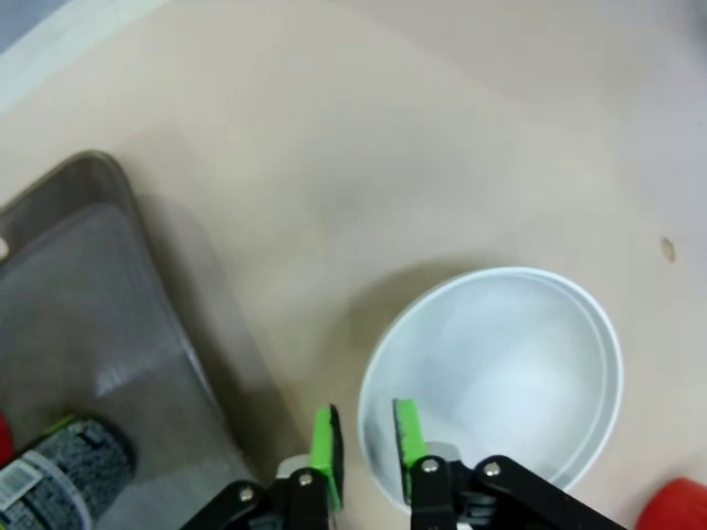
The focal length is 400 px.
Measured from the camera, pixel (x=396, y=43) is 0.174 m away.
Seen from the camera, pixel (x=537, y=343) lies at a depth of 0.181 m.
Relative to pixel (x=601, y=350), pixel (x=227, y=207) is further back by 0.032 m.
From the lens, pixel (x=616, y=163) is about 0.181 m away.
In camera coordinates, pixel (x=556, y=318) has a depth of 0.170 m.
The Euclidean distance from pixel (x=601, y=350) to pixel (x=537, y=343) measures 0.040 m.
The distance of pixel (x=608, y=303) from pixel (x=556, y=318) is about 0.046 m.
